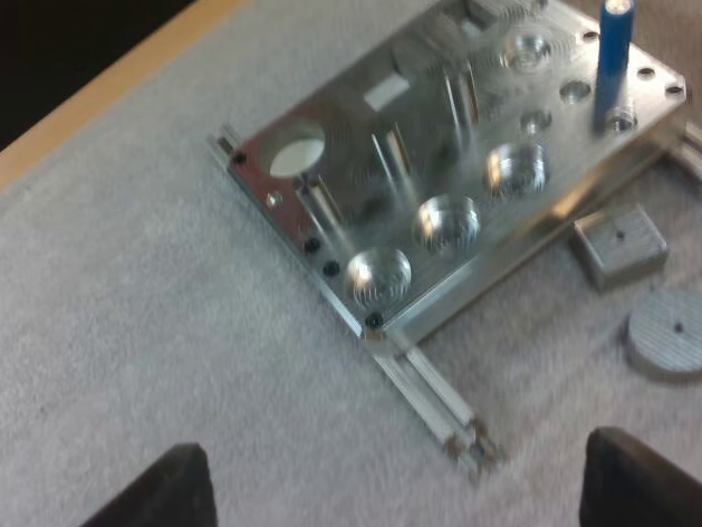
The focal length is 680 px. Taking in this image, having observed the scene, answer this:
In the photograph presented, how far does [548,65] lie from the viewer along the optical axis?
0.433 meters

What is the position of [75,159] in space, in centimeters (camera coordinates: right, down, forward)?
(-23.9, -9.0, 60.2)

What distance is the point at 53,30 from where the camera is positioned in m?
0.782

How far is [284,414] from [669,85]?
1.010 ft

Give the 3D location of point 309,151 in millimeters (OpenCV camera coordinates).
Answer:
(-28, -77, 471)

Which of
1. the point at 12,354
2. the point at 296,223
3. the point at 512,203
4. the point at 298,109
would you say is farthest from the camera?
the point at 12,354

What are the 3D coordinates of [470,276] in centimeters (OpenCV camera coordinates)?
(6.9, 0.7, 39.0)

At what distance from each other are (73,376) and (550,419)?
332 mm

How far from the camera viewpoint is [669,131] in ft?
1.342

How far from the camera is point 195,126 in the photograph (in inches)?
22.82

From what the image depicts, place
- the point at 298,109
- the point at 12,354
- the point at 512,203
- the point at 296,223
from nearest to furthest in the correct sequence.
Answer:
the point at 512,203 < the point at 296,223 < the point at 298,109 < the point at 12,354

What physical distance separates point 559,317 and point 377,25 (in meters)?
0.305

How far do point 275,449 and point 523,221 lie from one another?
0.206m

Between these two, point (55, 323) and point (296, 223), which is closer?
point (296, 223)

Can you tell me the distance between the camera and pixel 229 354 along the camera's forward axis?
0.466 m

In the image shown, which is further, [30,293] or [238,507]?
[30,293]

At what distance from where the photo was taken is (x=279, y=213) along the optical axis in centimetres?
43.7

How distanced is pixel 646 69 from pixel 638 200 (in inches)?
3.16

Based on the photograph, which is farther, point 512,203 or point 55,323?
point 55,323

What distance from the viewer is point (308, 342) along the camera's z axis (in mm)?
454

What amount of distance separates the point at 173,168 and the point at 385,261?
0.246m

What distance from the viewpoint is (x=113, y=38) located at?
2.468ft

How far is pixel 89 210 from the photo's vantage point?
0.568 m
